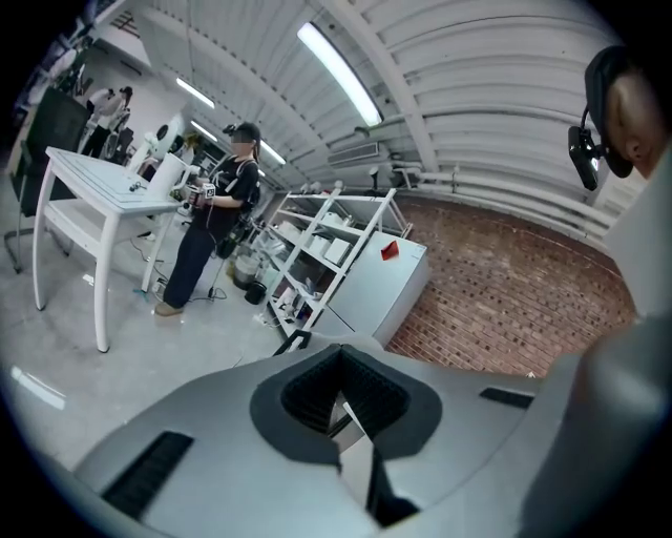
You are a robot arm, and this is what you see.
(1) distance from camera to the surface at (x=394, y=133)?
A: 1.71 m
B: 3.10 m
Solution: A
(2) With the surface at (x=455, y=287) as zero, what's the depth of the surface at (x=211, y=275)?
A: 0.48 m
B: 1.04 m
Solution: A
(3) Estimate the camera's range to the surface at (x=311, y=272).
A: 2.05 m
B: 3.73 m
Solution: A
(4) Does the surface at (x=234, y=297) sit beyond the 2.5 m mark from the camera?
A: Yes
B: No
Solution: B
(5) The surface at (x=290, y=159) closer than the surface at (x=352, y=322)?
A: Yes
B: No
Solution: B
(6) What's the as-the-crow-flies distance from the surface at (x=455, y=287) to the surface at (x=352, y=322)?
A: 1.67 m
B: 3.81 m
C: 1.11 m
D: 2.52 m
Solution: C
